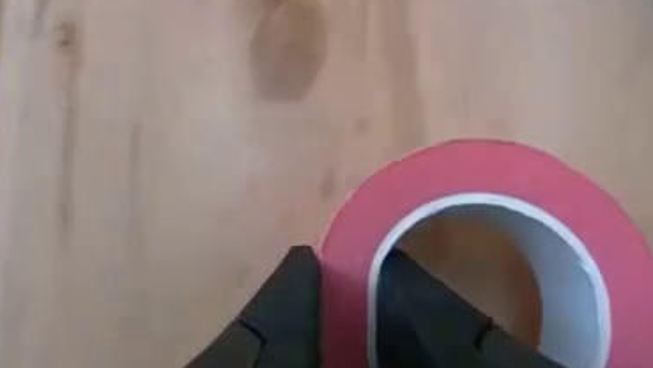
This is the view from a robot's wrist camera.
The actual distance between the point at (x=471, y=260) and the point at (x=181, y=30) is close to 8.2 centimeters.
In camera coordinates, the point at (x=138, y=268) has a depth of 11.7 centimeters.
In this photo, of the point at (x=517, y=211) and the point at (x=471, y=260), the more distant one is the point at (x=471, y=260).
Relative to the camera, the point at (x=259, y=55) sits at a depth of 13.2 centimeters.
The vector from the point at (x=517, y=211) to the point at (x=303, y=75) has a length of 6.0 centimeters.
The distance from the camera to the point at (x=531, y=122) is 14.0 centimeters.
